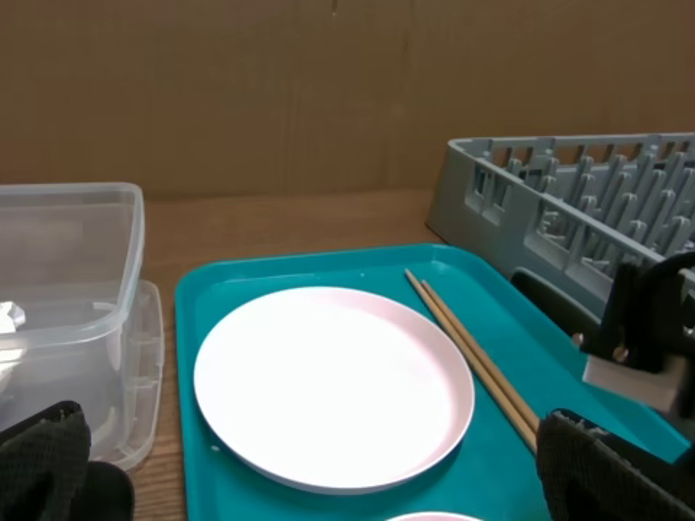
How far off is the point at (191, 38) from whoever took this picture?
(A) 876 mm
(B) 501 mm
(B)
distance from camera to the point at (479, 159)?
(A) 738 mm
(B) 498 mm
(C) 1093 mm
(D) 336 mm
(B)
Which is further into the scene, the point at (106, 136) or the point at (281, 343)?
(A) the point at (281, 343)
(B) the point at (106, 136)
(B)
is the point at (61, 196) more distant from the lens than the point at (90, 65)
(A) No
(B) Yes
(A)
From where this photo was taken, how far away is the point at (23, 135)?
(A) 126 mm
(B) 494 mm
(C) 250 mm
(B)
What distance separates the point at (106, 136) from the point at (281, 343)?
(A) 44 mm
(B) 175 mm
(C) 88 mm
(D) 348 mm
(D)
